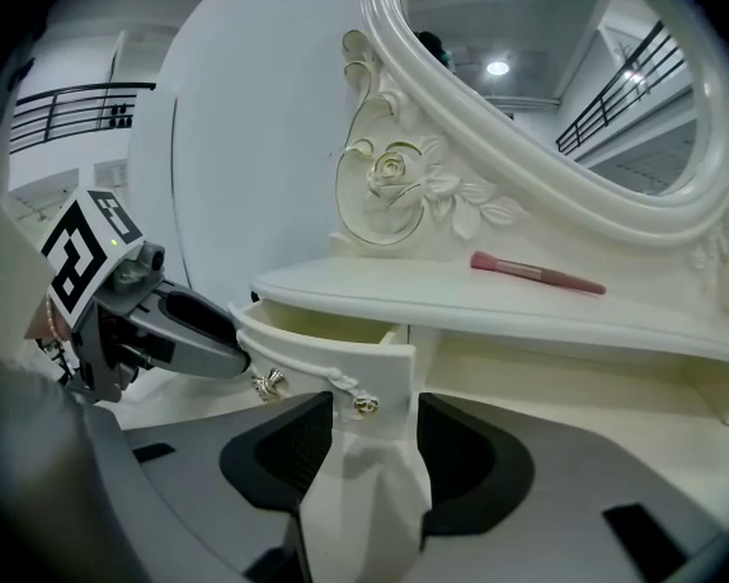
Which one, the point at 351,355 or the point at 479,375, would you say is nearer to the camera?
the point at 351,355

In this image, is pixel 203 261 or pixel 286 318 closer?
pixel 286 318

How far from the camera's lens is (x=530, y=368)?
0.141 meters

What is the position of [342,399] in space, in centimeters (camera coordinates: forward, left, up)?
(9.6, 1.3, -5.9)

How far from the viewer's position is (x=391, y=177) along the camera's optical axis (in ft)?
0.580

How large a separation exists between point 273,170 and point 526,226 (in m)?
0.425

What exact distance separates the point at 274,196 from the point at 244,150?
0.179m

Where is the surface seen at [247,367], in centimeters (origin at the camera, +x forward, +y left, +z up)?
(14.4, 10.1, -6.4)

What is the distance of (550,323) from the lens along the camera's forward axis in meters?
0.069

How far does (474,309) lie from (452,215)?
13.3 centimetres

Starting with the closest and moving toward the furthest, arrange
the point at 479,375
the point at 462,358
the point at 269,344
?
the point at 269,344 < the point at 479,375 < the point at 462,358

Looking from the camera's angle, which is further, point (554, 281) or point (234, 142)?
point (234, 142)

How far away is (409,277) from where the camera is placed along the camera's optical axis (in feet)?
0.487

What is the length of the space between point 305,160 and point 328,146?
0.053 m

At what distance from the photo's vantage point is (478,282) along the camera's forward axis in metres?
0.126

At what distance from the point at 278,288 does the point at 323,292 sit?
5.1cm

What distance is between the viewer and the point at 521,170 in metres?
0.122

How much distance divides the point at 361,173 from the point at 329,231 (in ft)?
0.378

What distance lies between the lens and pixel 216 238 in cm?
54.6

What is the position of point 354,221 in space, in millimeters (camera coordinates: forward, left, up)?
(237, 13, 89)

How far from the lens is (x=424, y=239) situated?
7.97 inches

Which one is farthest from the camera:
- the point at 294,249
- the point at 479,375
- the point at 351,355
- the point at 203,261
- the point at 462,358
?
the point at 203,261

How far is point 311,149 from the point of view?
0.907ft
